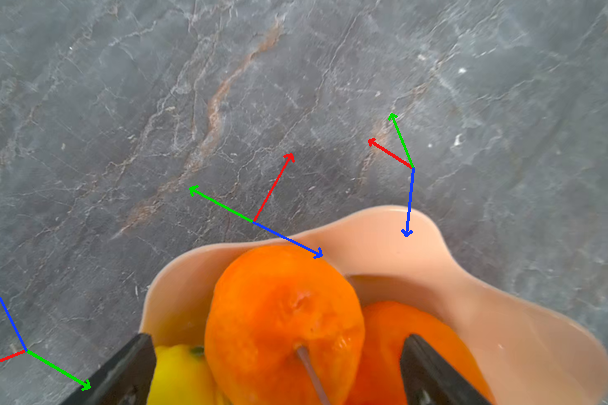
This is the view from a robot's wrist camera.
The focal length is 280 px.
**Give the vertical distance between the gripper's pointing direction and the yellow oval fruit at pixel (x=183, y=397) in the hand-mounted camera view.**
down by 1.8 centimetres

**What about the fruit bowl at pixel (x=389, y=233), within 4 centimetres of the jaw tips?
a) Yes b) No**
b)

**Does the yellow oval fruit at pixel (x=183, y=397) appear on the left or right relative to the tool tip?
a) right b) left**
b)

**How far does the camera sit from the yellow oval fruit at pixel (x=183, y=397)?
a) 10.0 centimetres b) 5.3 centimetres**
a)

